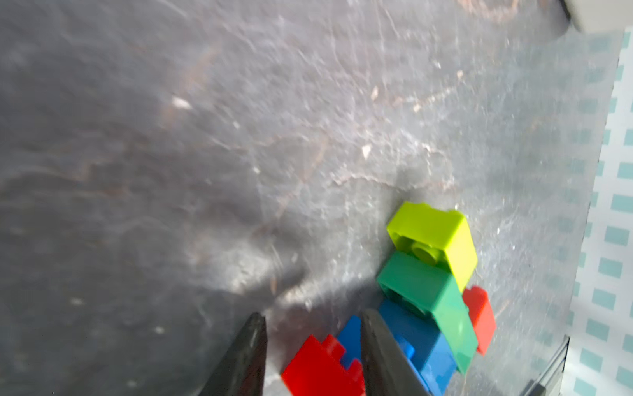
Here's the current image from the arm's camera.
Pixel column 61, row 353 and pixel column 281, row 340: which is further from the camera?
pixel column 281, row 340

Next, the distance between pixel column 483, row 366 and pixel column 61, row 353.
0.322 m

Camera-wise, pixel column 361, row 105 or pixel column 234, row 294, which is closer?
pixel column 234, row 294

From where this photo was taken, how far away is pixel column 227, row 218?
0.085 m

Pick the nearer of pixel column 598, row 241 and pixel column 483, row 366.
pixel column 483, row 366

